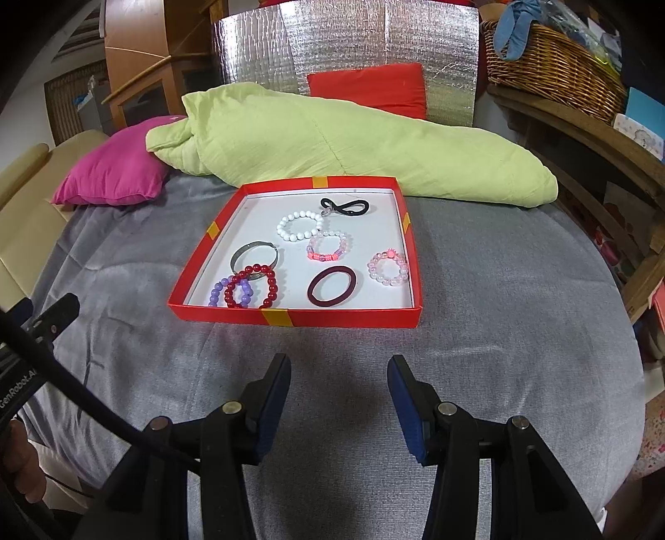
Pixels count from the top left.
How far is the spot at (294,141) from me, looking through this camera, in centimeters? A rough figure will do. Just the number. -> 38
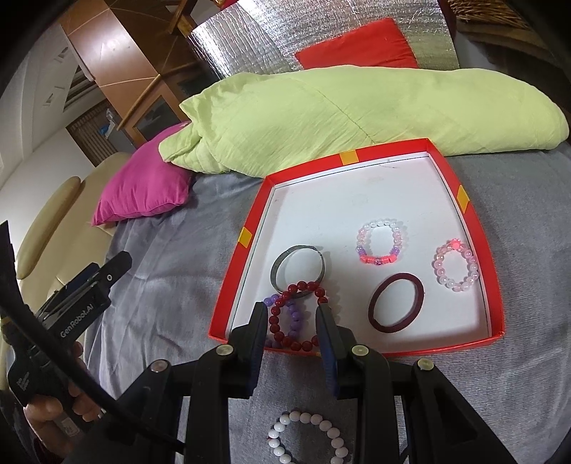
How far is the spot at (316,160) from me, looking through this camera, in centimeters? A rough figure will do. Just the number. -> 31
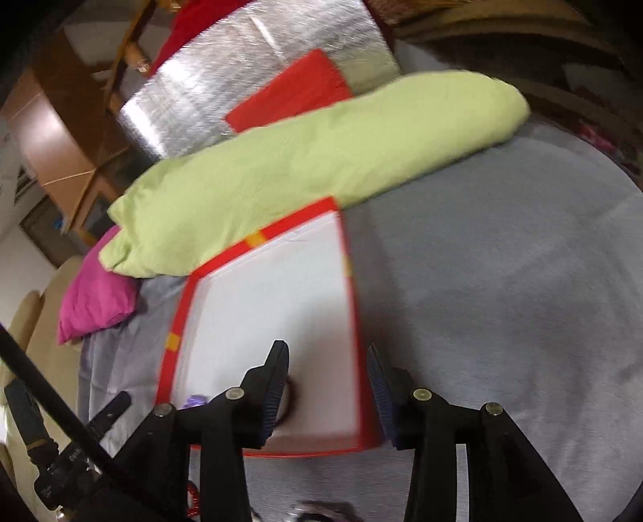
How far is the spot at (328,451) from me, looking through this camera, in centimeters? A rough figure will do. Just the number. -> 14
